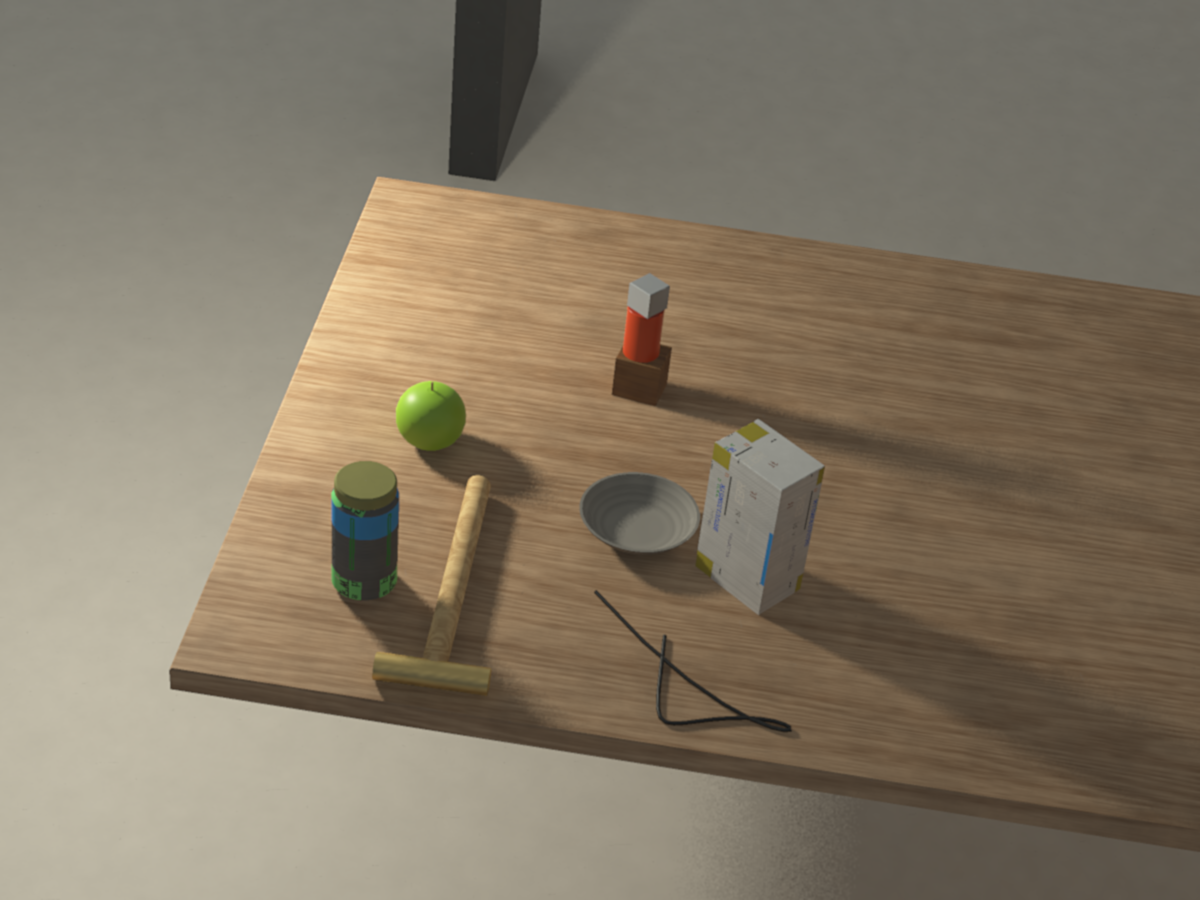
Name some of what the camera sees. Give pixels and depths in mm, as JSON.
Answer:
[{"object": "block", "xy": [641, 377], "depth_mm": 2263}]

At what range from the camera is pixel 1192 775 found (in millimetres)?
1912

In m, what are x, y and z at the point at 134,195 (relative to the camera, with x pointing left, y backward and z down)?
(0.908, -3.917, -0.496)

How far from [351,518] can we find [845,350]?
73.7 centimetres

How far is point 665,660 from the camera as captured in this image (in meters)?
1.965

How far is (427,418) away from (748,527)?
38.1 centimetres

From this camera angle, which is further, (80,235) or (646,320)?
(80,235)

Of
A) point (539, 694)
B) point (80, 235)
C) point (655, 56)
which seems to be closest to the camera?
point (539, 694)

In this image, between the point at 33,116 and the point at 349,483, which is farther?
the point at 33,116

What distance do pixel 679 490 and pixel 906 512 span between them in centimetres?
25.2

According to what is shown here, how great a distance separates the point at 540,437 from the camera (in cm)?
222.2

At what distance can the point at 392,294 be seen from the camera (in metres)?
2.409

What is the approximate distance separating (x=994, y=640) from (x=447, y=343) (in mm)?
728

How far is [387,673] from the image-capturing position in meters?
1.899

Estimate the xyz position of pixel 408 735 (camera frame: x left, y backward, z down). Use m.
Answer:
(0.276, -2.891, 0.411)

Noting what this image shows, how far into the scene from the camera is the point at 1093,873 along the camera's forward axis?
2802mm

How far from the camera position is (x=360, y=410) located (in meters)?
2.232

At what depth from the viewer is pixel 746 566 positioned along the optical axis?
2014 millimetres
